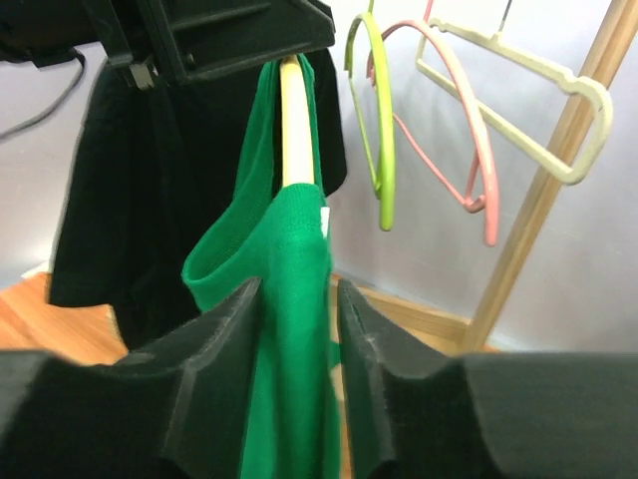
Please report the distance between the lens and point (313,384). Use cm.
Estimated at 11.6cm.
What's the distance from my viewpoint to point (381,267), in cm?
About 80.2cm.
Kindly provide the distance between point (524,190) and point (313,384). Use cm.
roughly 58.6cm
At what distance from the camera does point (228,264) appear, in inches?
Roughly 7.0in.
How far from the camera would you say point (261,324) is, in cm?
Point (261,324) sits about 13.8cm away.
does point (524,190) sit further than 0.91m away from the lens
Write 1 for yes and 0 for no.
0
